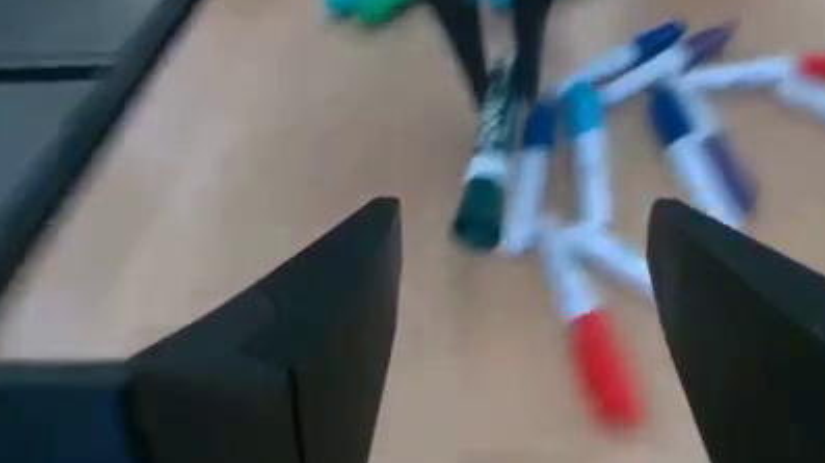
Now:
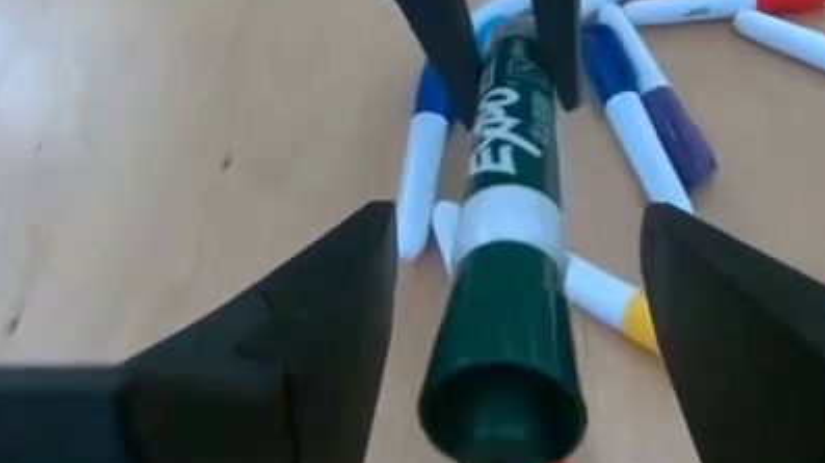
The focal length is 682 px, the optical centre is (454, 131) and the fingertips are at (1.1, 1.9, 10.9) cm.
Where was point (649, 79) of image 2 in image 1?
[702, 131]
